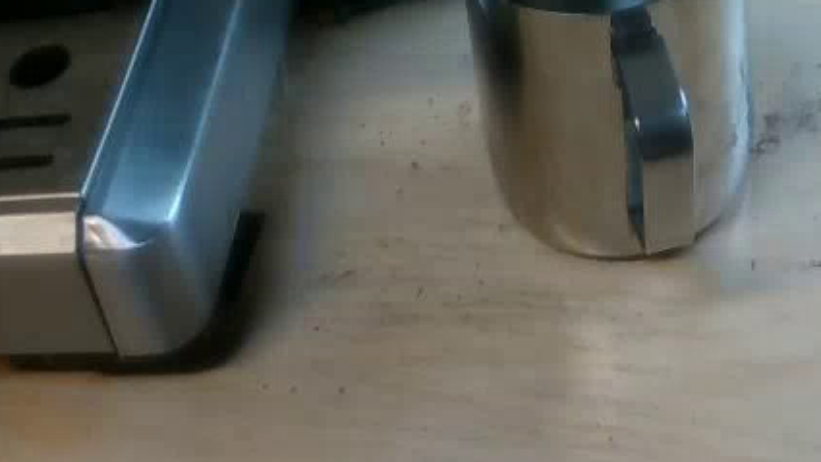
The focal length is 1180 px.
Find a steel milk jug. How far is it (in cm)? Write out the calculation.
Pixel: (609, 84)
Edges: (477, 67), (745, 56)
Size in pixels = sqrt((745 - 477)^2 + (67 - 56)^2) = 268 px
True size ≈ 7.1 cm
Depth = focal length * true size / size in pixels = 1180 * 7.1 / 268 = 31.3 cm
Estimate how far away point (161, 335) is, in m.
0.328
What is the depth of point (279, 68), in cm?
42.4
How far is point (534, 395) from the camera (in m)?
0.325
